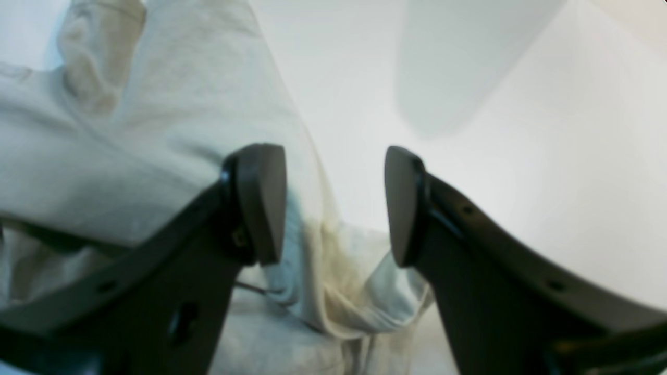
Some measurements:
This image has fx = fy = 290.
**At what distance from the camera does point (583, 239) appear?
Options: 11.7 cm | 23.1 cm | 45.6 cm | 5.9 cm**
23.1 cm

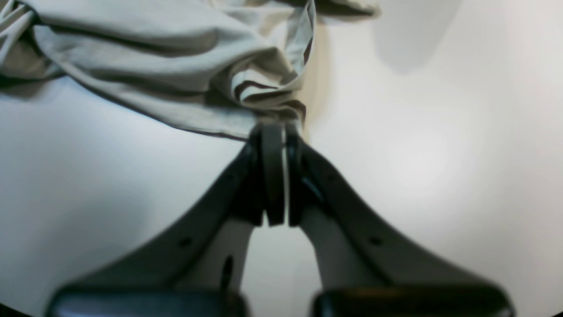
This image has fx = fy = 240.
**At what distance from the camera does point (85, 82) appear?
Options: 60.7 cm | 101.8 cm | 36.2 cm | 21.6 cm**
21.6 cm

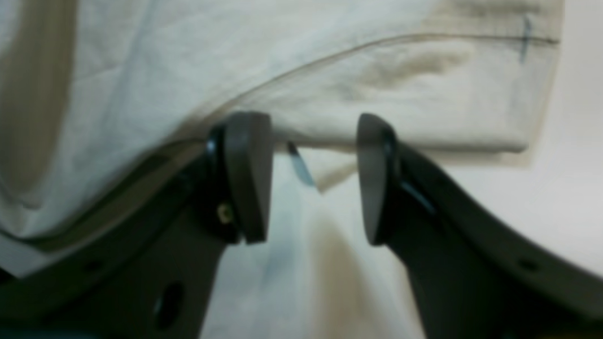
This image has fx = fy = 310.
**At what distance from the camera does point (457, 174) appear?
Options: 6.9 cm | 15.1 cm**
15.1 cm

